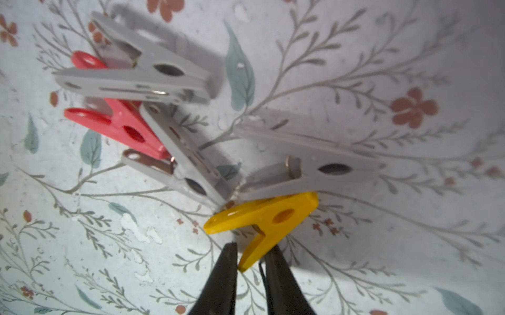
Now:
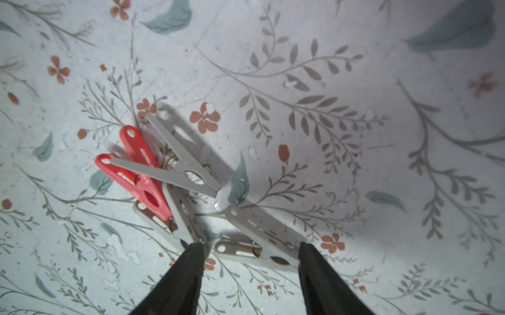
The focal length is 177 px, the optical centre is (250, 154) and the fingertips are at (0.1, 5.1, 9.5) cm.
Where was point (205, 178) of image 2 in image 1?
[184, 68]
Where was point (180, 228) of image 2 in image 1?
[180, 163]
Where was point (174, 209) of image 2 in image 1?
[164, 137]
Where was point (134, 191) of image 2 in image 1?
[112, 132]
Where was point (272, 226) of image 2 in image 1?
[305, 120]
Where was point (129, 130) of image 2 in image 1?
[85, 57]
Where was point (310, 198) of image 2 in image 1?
[351, 43]
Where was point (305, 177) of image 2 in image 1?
[331, 11]
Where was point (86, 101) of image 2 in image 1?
[42, 54]
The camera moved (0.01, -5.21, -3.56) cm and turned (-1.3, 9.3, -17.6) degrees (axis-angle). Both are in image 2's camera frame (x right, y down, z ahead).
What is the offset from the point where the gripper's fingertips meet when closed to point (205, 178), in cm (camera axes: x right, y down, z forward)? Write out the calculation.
Same point in image 1: (184, 68)
Lens distortion: small
Without the rotation = (184, 68) rotated by (1.3, -9.3, 17.6) degrees = (181, 35)
Parallax in y = 35 - 178 = -143 px
Pixels from centre = 35 - 154 = -119 px
Depth = (focal length * move down - pixels from centre * move ahead) / parallax = (177 * (-5.21) - (-119) * (-3.56)) / (-143) = (-922.17 - 423.64) / (-143) = -1345.81 / (-143) = 9.4 cm
Right of the camera = (x - centre x) * depth / focal length = (205 - 250) * 9.4 / 177 = -2.4 cm
Down from the camera = (y - centre y) * depth / focal length = (178 - 154) * 9.4 / 177 = 1.3 cm
Offset = (right, down, depth) - fingertips = (-2.4, 1.3, 9.4) - (0.1, 5.1, 9.5) = (-2.5, -3.8, -0.1) cm
Between the fingers? no
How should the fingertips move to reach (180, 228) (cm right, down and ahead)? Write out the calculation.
Same point in image 1: (180, 163)
Lens distortion: small
Without the rotation = (180, 163) rotated by (1.3, -9.3, 17.6) degrees = (146, 132)
Parallax in y = 132 - 228 = -96 px
Pixels from centre = 132 - 154 = -22 px
Depth = (focal length * move down - pixels from centre * move ahead) / parallax = (177 * (-5.21) - (-22) * (-3.56)) / (-96) = (-922.17 - 78.32) / (-96) = -1000.49 / (-96) = 10.4 cm
Right of the camera ~ -4.1 cm
Down from the camera ~ 4.1 cm
Offset = (right, down, depth) - fingertips = (-4.1, 4.1, 10.4) - (0.1, 5.1, 9.5) = (-4.2, -1.0, 0.9) cm
Between the fingers? maybe
